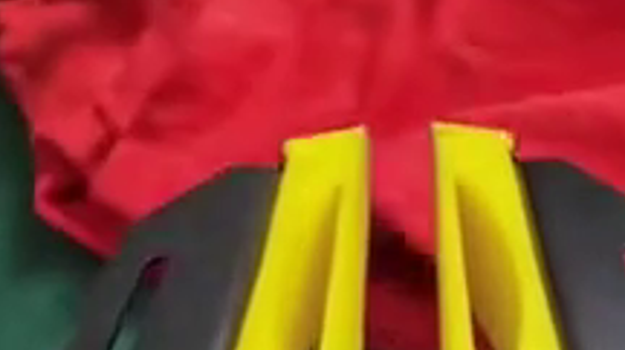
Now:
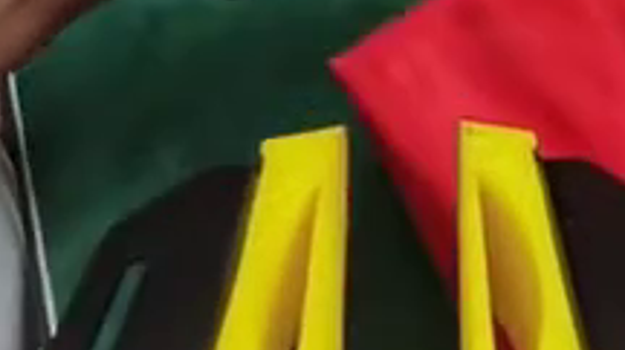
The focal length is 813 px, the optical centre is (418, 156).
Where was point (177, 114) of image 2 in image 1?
out of view
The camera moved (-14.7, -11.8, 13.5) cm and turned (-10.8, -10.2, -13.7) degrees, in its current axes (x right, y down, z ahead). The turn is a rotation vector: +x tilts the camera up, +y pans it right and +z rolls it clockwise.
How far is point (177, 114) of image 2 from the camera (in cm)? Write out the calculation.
In image 1: out of view, so can't triangulate
Depth by eye ≈ 47.6 cm
